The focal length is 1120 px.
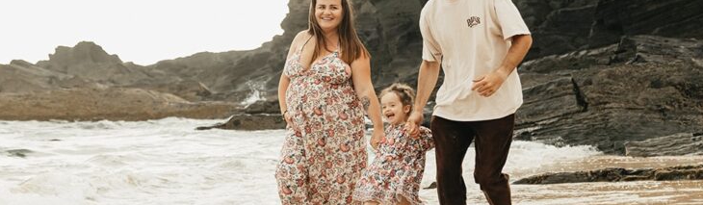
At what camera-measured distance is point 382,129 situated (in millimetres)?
5616

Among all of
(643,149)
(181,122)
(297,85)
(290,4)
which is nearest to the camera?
(297,85)

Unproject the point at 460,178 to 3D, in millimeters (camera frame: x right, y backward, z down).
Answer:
(496, -5076, 346)

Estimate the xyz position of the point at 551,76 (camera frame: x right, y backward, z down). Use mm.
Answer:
(4352, -24416, -565)

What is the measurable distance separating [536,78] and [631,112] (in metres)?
5.19

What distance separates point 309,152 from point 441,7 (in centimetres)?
135

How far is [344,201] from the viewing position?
6051 mm

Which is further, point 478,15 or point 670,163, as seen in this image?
point 670,163

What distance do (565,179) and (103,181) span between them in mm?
4331

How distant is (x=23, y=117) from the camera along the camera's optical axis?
43.6 m

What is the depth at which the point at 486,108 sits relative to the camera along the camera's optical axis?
488 cm

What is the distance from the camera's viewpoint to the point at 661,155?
15.7m

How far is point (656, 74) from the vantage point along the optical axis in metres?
20.3

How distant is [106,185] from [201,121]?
31959 millimetres

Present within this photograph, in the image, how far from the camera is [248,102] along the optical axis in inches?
2077

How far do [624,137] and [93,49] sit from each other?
6460 centimetres

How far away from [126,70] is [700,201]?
70.2 m

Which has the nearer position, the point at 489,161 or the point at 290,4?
the point at 489,161

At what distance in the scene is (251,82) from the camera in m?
62.8

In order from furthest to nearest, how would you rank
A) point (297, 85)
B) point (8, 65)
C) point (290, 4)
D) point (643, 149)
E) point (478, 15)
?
point (290, 4), point (8, 65), point (643, 149), point (297, 85), point (478, 15)

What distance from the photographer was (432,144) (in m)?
5.34

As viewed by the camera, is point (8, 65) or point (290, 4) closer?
point (8, 65)

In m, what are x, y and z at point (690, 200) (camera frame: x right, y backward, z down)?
(2.33, -7.70, 0.67)
